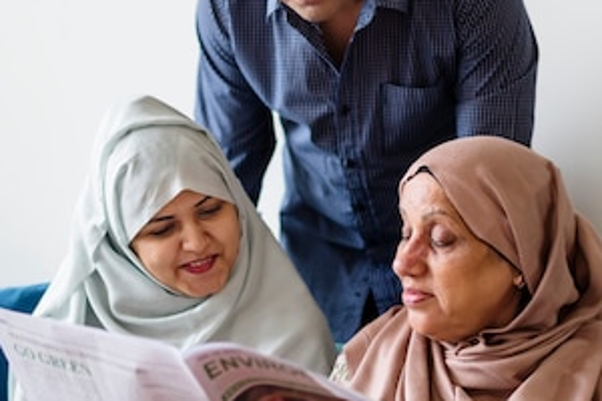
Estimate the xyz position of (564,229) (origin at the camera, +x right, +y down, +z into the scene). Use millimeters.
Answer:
(330, 37, 2116)

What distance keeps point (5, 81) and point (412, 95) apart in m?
1.25

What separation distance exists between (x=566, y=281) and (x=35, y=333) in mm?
685

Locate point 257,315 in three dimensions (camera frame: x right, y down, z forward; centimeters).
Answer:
(-6, 17, 241)

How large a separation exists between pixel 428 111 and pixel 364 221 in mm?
232

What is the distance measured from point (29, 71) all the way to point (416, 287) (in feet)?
5.35

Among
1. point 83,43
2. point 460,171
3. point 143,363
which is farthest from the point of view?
point 83,43

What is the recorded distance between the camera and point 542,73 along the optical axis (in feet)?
9.68

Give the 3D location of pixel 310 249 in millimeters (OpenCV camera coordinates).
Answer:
(16, 85, 2897)

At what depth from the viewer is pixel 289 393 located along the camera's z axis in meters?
1.65

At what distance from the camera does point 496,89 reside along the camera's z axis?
253 centimetres

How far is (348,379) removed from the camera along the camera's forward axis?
227cm

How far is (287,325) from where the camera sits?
7.87 feet

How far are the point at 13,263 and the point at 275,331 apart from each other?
132 centimetres

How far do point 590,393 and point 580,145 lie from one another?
942mm

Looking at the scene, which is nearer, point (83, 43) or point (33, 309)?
point (33, 309)

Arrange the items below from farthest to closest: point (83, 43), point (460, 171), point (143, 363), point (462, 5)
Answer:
1. point (83, 43)
2. point (462, 5)
3. point (460, 171)
4. point (143, 363)

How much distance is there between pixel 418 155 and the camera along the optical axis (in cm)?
266

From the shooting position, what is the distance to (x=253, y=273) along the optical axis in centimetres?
243

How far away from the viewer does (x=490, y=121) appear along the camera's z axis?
2.52 m

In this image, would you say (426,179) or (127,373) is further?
(426,179)

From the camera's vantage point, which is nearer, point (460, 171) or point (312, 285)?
point (460, 171)

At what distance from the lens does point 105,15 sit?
3431 mm
